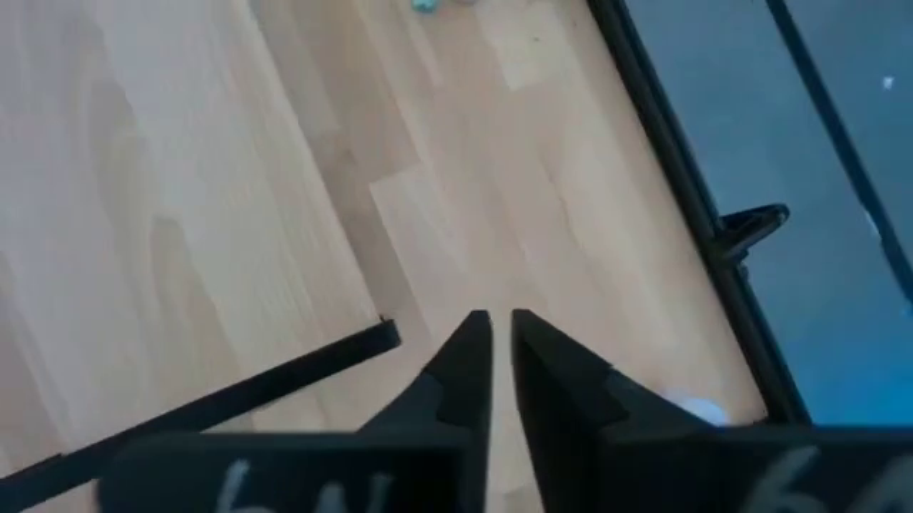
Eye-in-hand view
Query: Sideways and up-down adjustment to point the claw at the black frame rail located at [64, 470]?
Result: 5.3 in left and 2.4 in down
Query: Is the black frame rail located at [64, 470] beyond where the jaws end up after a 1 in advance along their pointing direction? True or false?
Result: false
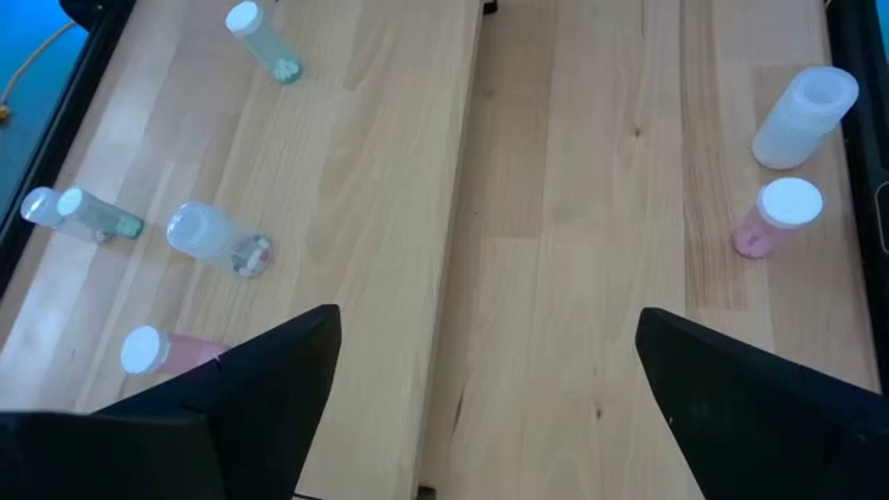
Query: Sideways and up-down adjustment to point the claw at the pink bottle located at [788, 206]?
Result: 6.5 in right and 0.0 in up
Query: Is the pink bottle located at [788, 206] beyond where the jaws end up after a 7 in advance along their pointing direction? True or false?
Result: false
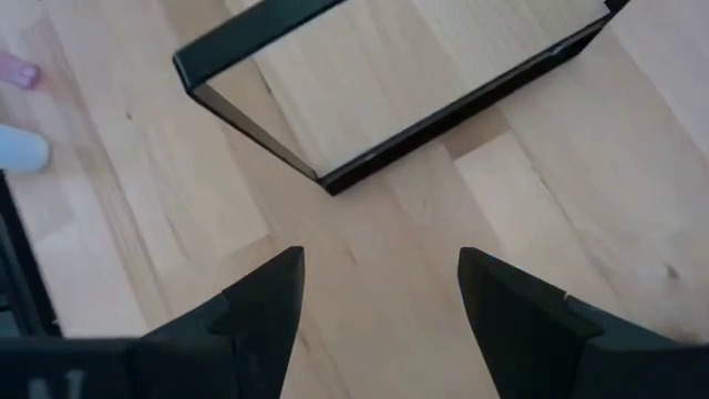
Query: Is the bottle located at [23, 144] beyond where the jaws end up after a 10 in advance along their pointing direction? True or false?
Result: false
